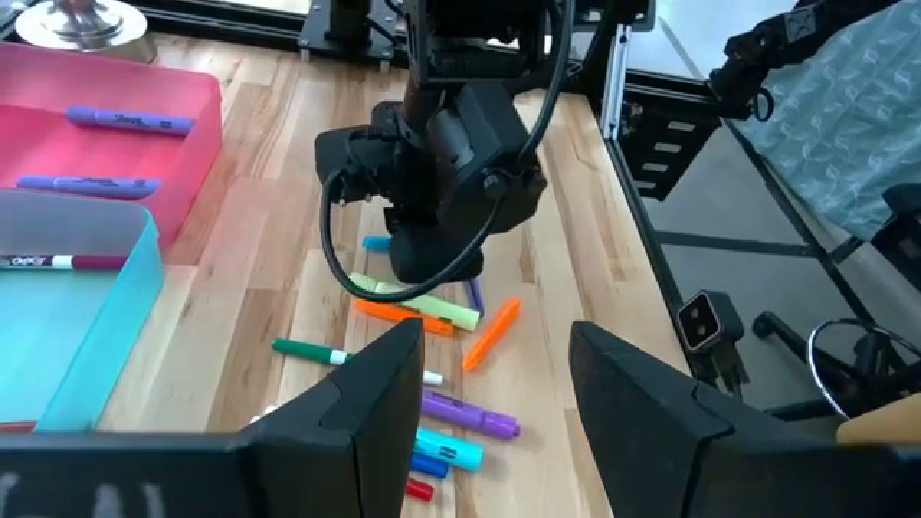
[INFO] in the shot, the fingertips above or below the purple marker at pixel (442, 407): above
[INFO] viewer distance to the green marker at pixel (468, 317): 40.7 cm
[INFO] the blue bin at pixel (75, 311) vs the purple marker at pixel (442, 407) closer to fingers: the purple marker
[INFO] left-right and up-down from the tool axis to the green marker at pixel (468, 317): 0.7 cm to the left, 12.7 cm down
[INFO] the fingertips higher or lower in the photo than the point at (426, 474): higher
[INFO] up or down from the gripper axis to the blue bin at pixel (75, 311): down
